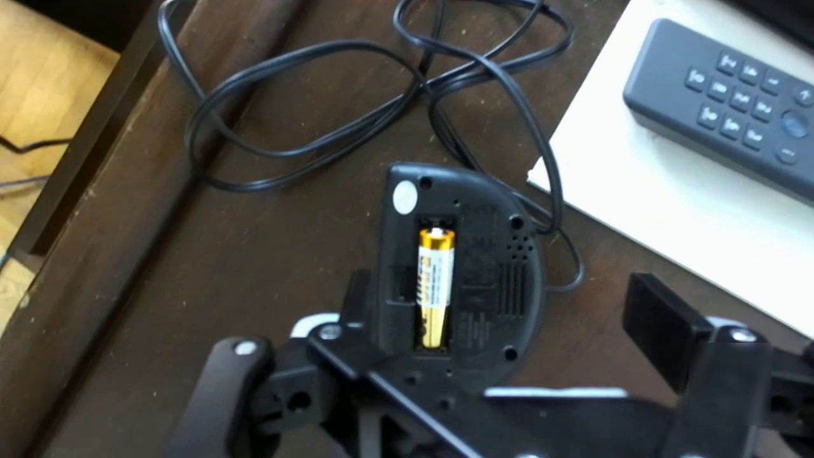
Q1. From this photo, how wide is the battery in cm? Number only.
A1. 1.4

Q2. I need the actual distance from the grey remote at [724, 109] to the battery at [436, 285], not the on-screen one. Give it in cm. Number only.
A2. 13.3

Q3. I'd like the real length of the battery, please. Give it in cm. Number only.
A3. 5.0

